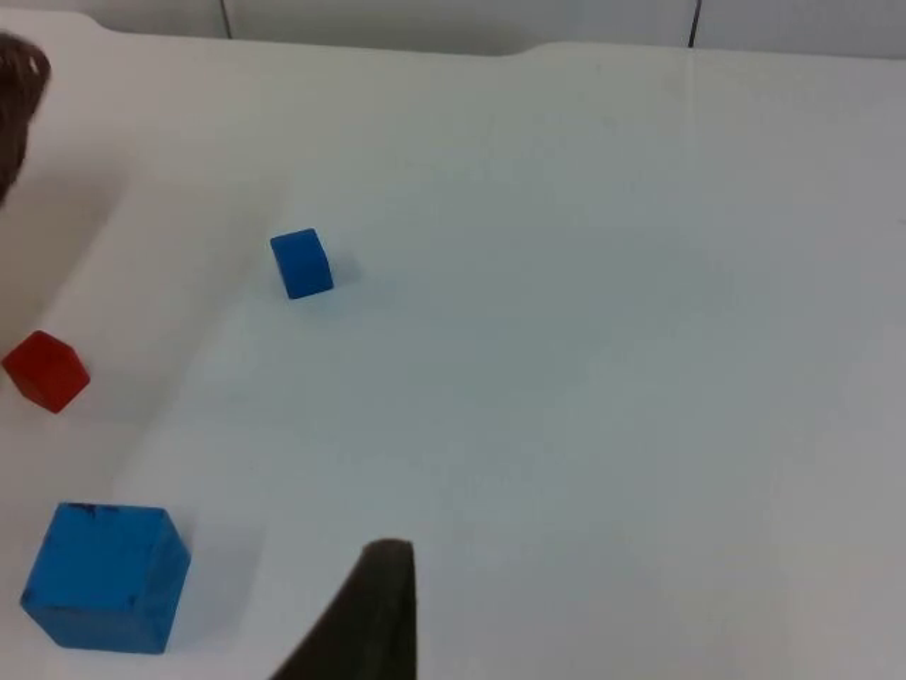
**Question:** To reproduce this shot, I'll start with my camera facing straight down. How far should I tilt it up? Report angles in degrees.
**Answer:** Approximately 42 deg.

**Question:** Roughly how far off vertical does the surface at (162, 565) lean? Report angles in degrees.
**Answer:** Approximately 0 deg.

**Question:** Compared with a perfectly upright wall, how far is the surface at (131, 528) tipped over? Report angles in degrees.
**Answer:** Approximately 89 deg.

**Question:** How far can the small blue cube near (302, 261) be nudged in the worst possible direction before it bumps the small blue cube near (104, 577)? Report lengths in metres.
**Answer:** Approximately 0.179 metres.

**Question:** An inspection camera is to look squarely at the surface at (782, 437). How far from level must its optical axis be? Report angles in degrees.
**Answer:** Approximately 90 deg.

